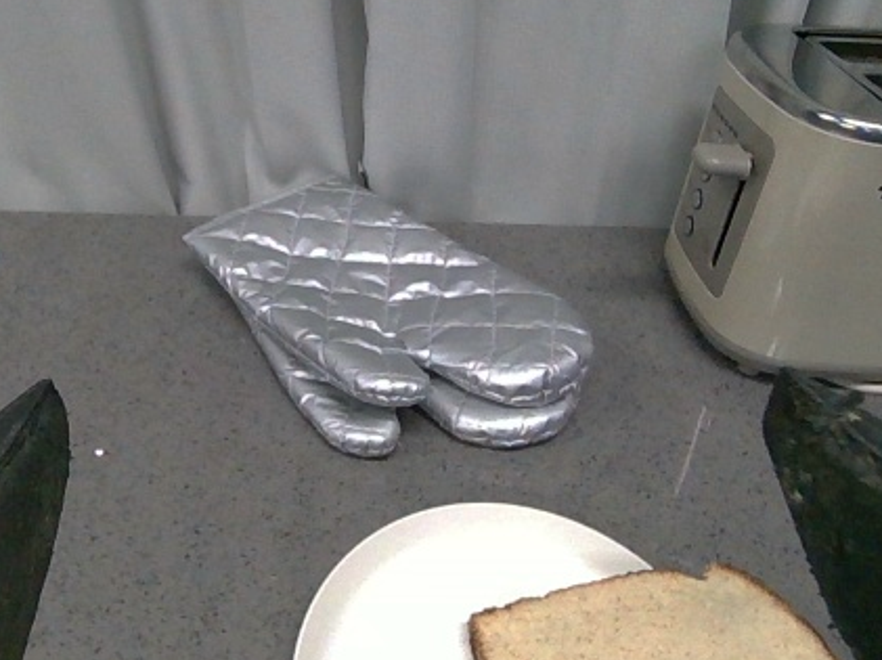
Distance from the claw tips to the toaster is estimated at 45.0 cm.
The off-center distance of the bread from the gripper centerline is 13.1 cm to the right.
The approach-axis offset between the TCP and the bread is 14.2 cm.
